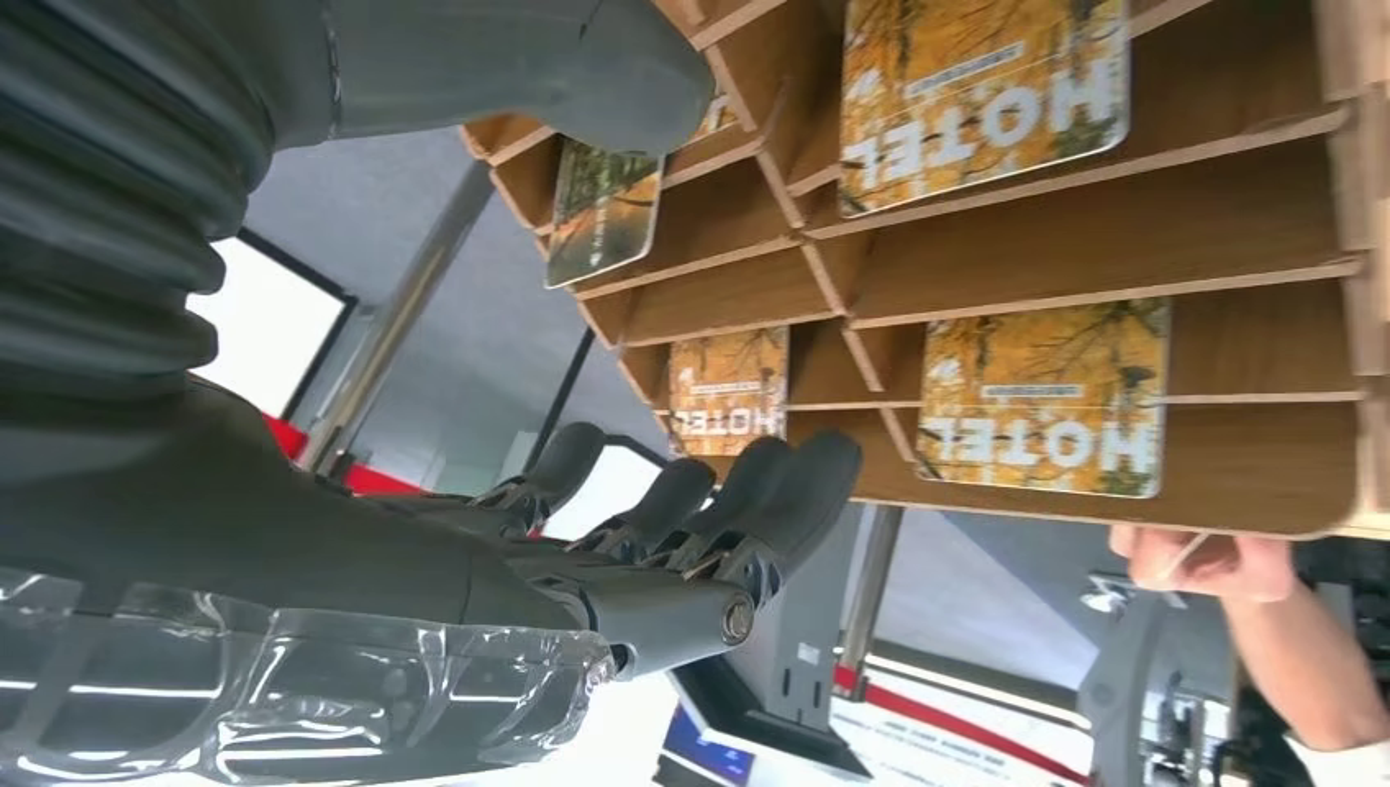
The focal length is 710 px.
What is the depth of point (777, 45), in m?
0.17
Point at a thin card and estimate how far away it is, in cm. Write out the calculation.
Pixel: (1044, 381)
Edge pixels: (923, 384), (1162, 399)
Size in pixels = √((1162 − 923)² + (399 − 384)²) = 239 px
Real size ≈ 5.3 cm
Depth = focal length × real size / size in pixels = 710 × 5.3 / 239 = 15.7 cm
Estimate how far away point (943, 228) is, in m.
0.17
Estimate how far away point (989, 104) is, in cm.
12.4
